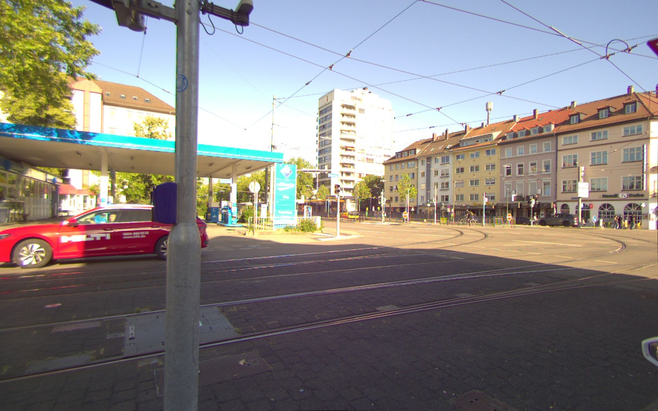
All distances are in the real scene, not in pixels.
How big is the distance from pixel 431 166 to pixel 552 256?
230 feet

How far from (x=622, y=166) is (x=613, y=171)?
1.13 meters

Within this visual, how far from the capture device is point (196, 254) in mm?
9439

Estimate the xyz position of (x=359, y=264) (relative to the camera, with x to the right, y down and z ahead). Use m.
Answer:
(0.68, 1.32, 8.22)

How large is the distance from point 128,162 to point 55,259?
23161 mm

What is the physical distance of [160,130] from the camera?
2035 inches

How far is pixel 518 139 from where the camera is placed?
60.1 m

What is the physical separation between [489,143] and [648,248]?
184 ft

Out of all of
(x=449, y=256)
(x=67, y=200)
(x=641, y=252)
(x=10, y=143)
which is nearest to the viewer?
(x=449, y=256)

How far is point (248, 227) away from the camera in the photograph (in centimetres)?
1789

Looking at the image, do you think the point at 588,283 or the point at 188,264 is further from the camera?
the point at 188,264

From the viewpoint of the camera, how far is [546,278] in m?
6.94

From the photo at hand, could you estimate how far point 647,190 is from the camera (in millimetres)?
44890

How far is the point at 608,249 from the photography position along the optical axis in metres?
12.6

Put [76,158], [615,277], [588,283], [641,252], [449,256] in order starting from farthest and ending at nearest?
1. [76,158]
2. [641,252]
3. [449,256]
4. [615,277]
5. [588,283]

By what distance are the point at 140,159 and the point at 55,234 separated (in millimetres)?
20278

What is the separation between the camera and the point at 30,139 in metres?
18.4

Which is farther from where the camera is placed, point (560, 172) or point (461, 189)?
point (461, 189)

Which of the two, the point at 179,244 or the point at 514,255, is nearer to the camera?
the point at 179,244

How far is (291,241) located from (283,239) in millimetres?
1177

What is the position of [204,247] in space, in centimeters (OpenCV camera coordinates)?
(-359, 107, 948)

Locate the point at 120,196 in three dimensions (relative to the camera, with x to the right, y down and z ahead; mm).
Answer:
(-34143, -1725, 54516)

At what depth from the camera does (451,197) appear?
7253cm
